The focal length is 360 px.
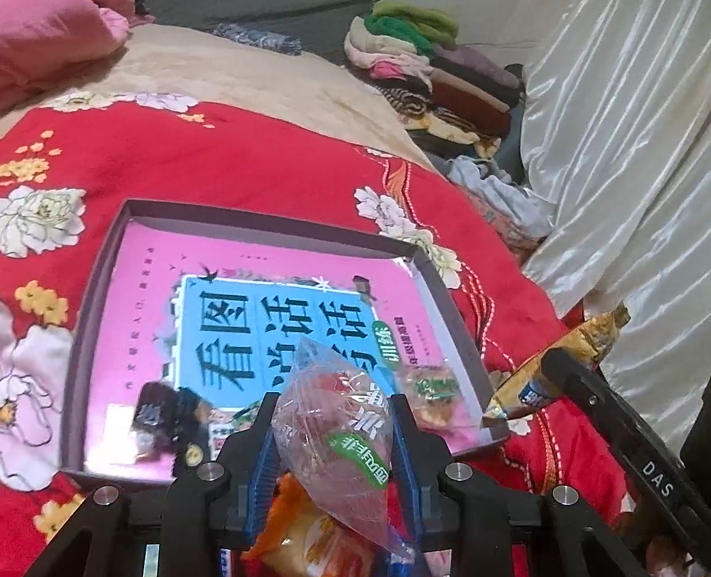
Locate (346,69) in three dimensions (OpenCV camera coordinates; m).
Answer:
(-0.032, -1.158, 1.628)

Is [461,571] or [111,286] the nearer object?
[461,571]

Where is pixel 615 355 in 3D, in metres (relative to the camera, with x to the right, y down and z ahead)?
(1.121, 0.264, 1.219)

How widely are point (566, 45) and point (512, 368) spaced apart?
1924 mm

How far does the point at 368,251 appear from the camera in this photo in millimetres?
369

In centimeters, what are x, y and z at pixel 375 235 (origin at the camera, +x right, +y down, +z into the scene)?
(2.1, -5.4, 36.3)

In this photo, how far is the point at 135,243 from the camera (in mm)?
251

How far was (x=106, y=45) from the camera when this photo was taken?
0.531 m

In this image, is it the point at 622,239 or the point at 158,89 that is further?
the point at 622,239

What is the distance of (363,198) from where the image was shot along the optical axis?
0.479 m

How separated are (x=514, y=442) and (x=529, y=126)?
1810 mm

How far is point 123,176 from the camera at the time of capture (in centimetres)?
30.8

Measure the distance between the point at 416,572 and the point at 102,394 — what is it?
21.1 centimetres

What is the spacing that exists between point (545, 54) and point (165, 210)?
6.615ft

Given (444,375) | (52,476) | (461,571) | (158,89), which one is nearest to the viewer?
(461,571)

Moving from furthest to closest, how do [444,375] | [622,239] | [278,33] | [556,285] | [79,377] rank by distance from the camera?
1. [278,33]
2. [556,285]
3. [622,239]
4. [444,375]
5. [79,377]

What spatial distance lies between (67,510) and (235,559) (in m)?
0.091

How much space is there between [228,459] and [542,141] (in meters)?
1.969

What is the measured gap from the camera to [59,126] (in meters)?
0.311

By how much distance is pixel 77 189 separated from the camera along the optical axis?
24.8 cm

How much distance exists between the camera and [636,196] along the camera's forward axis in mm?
1066

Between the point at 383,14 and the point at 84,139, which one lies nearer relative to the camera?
the point at 84,139

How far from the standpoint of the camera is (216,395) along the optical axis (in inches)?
8.11
